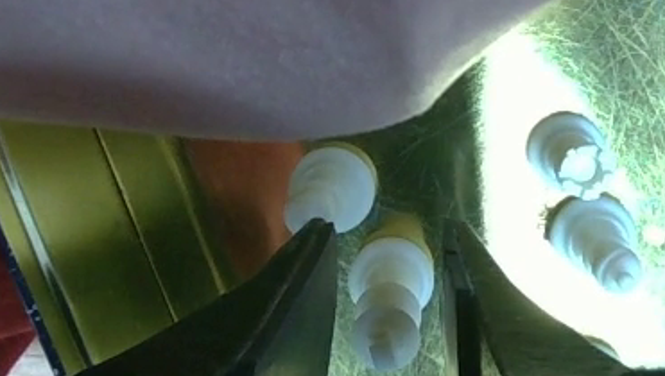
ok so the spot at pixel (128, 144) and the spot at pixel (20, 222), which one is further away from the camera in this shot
the spot at pixel (128, 144)
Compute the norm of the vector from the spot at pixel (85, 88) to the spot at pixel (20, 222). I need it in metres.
roughly 0.051 m
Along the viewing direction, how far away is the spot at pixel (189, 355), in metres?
roughly 0.085 m
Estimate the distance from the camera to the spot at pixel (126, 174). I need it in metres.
roughly 0.192 m
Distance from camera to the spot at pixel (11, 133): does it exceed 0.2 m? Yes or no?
no
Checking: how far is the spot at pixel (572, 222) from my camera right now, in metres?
roughly 0.172 m
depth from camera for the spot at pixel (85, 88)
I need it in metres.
roughly 0.108 m
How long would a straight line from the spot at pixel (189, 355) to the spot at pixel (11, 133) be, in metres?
roughly 0.086 m
